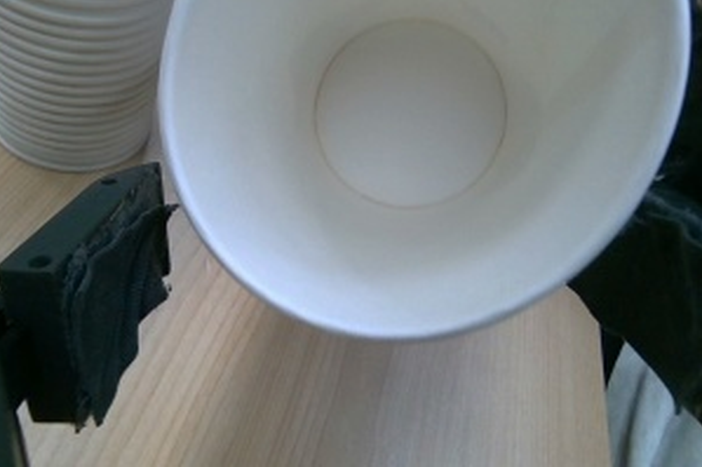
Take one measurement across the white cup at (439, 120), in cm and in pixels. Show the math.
True size ≈ 7.3 cm
Edge pixels: (163, 120), (675, 120)
Apparent size = 675 − 163 = 512 px
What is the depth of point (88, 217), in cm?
7.9
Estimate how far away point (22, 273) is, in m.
0.07
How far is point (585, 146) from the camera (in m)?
0.08
